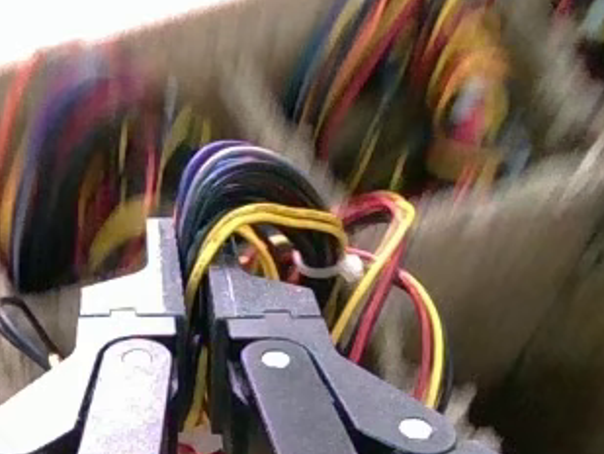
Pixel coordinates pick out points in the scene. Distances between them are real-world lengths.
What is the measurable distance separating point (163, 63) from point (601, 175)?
0.407 feet

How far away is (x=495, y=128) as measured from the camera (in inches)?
9.97

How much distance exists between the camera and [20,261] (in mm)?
207

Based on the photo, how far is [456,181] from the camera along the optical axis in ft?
0.835

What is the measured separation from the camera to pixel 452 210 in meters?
0.235

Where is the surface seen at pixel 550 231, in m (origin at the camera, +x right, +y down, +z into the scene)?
(0.066, 0.002, 0.251)

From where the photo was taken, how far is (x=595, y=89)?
274mm

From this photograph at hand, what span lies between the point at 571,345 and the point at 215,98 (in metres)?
0.140

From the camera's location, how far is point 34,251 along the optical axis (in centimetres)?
20.7

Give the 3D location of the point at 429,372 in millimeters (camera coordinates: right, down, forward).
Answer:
(29, 35, 211)

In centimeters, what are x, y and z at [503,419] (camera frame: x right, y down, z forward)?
(7.5, 7.4, 34.6)

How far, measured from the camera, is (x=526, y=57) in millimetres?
276

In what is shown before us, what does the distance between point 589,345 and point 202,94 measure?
14.4 cm

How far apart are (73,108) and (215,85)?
0.220ft

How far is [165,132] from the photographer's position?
23.4cm

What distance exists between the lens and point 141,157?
0.225m
